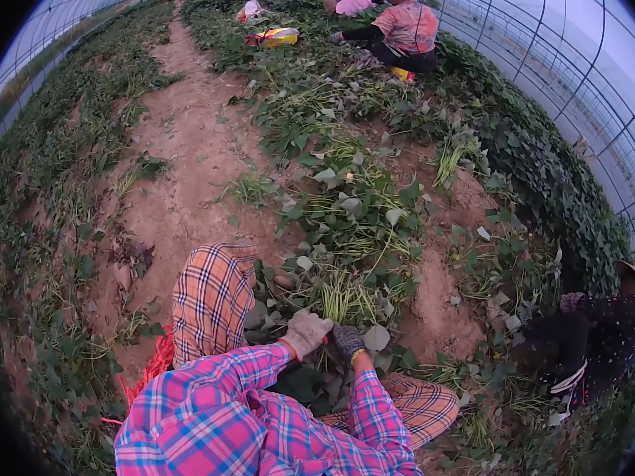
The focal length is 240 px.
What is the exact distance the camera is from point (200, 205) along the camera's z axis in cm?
91.4

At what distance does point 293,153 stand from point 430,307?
2.717 ft

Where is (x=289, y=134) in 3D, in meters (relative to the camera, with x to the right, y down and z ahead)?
(-0.128, -0.454, 0.998)

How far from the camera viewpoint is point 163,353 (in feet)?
1.484

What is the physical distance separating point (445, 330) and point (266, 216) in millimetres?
822

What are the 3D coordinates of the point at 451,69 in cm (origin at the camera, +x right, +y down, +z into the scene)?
(152.5, -197.7, 201.0)

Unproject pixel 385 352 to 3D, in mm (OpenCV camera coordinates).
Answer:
(222, 382, 722)

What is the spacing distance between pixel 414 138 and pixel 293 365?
112.4 centimetres

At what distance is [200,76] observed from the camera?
141.2cm

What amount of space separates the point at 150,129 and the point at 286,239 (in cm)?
109.5

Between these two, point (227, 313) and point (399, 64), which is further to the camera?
point (399, 64)

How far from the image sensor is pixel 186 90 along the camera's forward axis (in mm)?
1318

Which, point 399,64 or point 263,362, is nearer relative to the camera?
point 263,362

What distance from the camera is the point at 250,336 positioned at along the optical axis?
0.552 m

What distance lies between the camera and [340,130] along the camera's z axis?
104.3cm

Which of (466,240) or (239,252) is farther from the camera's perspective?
(466,240)

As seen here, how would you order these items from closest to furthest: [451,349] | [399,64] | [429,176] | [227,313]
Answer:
1. [227,313]
2. [451,349]
3. [429,176]
4. [399,64]

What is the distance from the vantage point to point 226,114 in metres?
1.275

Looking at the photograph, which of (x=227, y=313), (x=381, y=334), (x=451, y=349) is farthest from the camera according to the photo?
(x=451, y=349)

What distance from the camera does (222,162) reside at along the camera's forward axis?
1036 mm

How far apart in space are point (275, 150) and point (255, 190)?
250mm

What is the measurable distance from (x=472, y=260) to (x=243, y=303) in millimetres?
711

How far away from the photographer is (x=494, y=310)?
2.650 feet
